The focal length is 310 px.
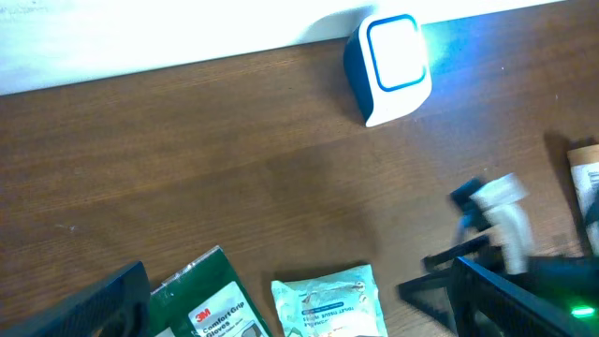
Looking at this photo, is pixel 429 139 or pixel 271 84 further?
pixel 429 139

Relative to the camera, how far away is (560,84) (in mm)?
519

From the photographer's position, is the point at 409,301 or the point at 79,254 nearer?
the point at 409,301

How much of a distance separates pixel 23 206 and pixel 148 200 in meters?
0.13

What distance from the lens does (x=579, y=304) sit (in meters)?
0.21

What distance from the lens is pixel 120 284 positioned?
8.1 cm

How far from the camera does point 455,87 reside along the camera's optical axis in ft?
1.56

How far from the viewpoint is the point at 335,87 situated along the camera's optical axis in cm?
43.3

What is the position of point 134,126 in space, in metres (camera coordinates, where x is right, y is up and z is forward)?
(-0.204, 0.052, 0.370)

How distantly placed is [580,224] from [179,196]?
59.4 cm

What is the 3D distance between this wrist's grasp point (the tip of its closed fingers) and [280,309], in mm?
277

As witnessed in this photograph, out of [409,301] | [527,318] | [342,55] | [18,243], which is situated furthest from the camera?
[342,55]

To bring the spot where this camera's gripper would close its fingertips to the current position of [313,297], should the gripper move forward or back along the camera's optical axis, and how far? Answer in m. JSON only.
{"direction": "forward", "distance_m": 0.246}

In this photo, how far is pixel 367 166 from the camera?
0.42m

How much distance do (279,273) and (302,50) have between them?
1.005ft

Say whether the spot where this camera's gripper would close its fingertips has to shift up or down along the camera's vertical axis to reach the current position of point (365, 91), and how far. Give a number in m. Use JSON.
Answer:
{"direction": "up", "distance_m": 0.134}

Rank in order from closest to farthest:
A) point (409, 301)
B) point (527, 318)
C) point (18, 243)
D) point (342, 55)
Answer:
point (527, 318)
point (409, 301)
point (18, 243)
point (342, 55)

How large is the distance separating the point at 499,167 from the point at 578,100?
0.22 metres

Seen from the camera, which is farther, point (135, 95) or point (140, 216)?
point (135, 95)

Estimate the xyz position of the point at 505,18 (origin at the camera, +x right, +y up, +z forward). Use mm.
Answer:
(360, 264, 527)

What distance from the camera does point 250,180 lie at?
383mm

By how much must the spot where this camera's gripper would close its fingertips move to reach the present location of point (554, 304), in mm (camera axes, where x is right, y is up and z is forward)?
(187, -66, 126)

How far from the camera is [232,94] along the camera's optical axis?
15.83 inches

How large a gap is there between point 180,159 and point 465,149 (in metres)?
0.41

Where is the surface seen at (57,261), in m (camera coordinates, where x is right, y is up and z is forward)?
(-0.264, -0.100, 0.325)

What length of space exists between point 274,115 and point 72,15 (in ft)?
0.75

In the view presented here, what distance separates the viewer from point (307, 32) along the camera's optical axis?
1.358 ft
